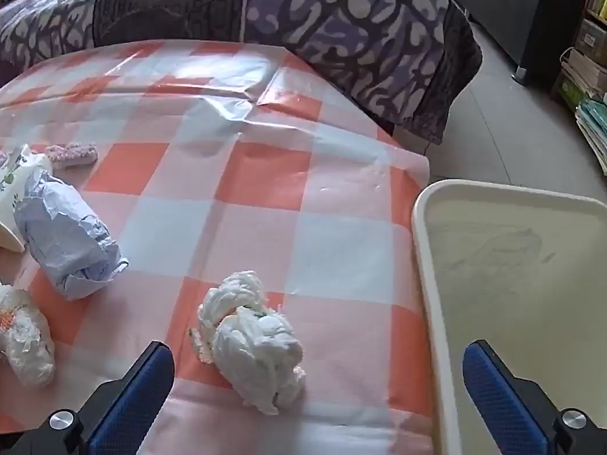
What is the maximum extent of the small white tissue wad located at (251, 343)?
6.0 centimetres
Estimate the true distance between the white bin located at (543, 275) and the small white tissue wad located at (251, 343).
32.4 centimetres
As seen in the photo, which lies farther from the camera: the white bin or the small white tissue wad located at (251, 343)?
the white bin
